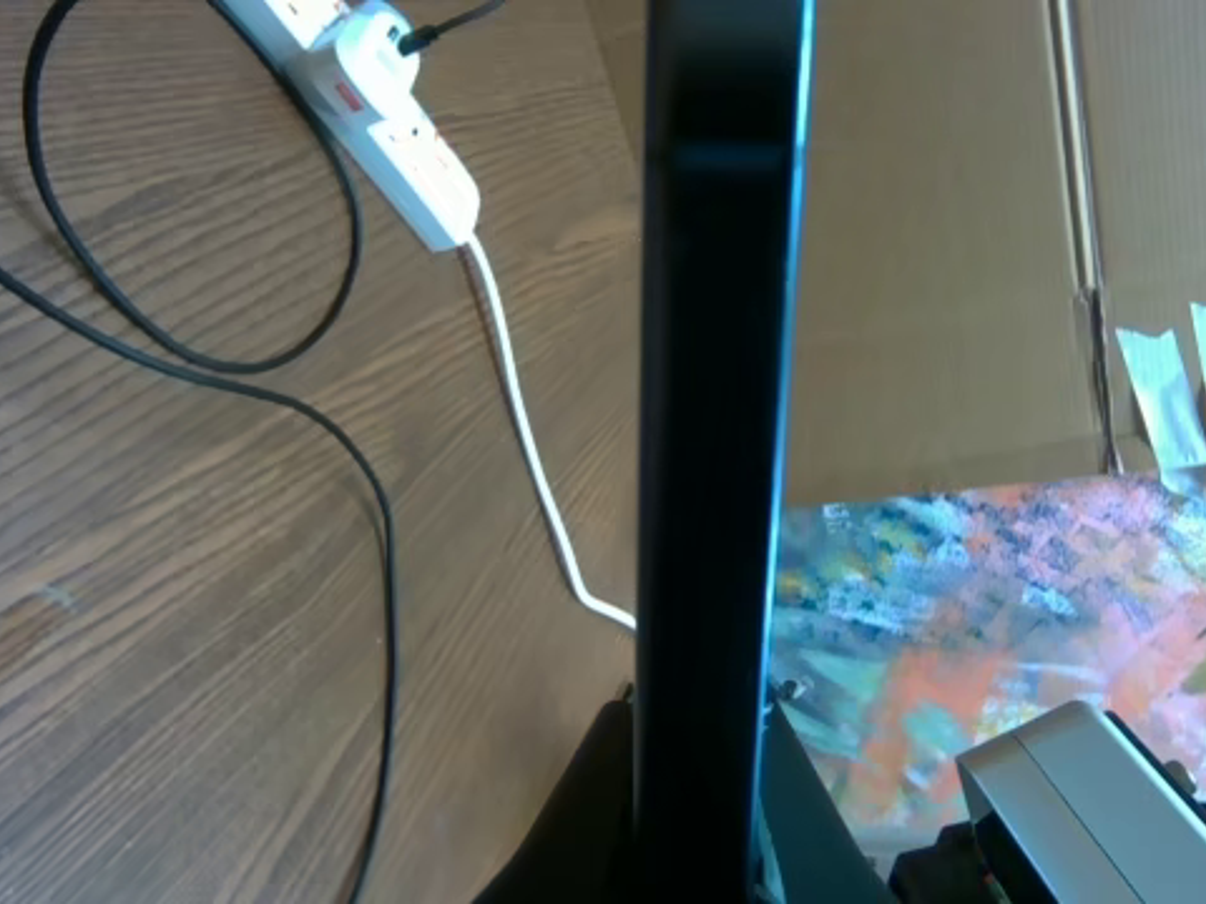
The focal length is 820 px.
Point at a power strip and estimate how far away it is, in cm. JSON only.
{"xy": [330, 41], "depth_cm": 43.6}
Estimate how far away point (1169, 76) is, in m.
0.739
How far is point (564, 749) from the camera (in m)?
0.622
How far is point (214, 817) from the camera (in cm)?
36.2
